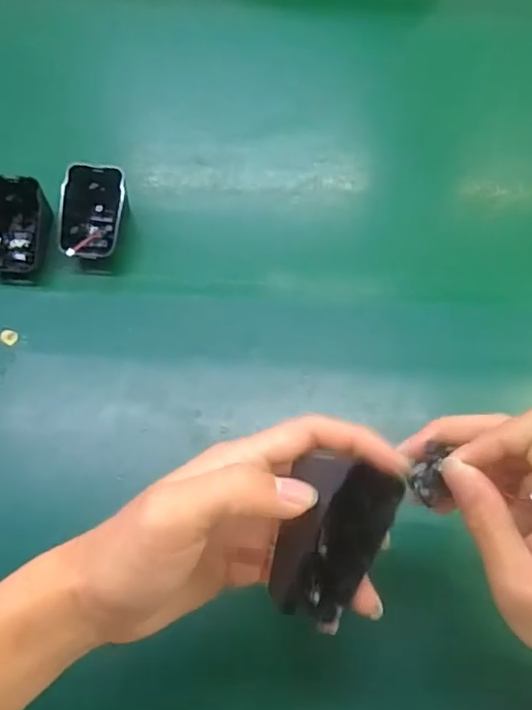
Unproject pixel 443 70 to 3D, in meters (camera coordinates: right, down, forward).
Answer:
(0.243, -0.384, 0.766)

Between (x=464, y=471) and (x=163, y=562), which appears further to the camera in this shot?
(x=464, y=471)

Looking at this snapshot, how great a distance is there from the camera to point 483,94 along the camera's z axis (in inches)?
30.46

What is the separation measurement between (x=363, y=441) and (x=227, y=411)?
167mm

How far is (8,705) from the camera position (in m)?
0.217

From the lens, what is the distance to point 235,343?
16.49 inches

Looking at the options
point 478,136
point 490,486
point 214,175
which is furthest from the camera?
point 478,136

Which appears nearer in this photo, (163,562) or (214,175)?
(163,562)

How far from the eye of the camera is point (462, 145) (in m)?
0.810

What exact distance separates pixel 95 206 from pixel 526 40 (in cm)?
62.0

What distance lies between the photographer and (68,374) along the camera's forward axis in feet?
1.340

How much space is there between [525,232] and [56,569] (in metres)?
0.839

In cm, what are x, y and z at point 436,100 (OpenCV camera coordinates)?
(24.1, -35.6, 79.0)

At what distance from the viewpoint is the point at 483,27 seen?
28.74 inches

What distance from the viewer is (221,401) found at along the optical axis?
39.3 cm

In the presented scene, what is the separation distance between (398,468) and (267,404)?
0.544ft

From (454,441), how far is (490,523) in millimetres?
41

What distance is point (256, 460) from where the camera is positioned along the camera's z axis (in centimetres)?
23.5

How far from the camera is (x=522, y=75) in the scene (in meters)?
0.751

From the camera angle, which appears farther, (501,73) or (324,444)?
(501,73)

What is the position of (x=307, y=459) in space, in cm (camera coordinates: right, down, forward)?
(1.9, 4.7, 24.5)

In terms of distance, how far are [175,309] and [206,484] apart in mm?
254

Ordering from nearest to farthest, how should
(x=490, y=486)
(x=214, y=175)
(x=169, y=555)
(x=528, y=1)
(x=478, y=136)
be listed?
(x=169, y=555), (x=490, y=486), (x=214, y=175), (x=528, y=1), (x=478, y=136)
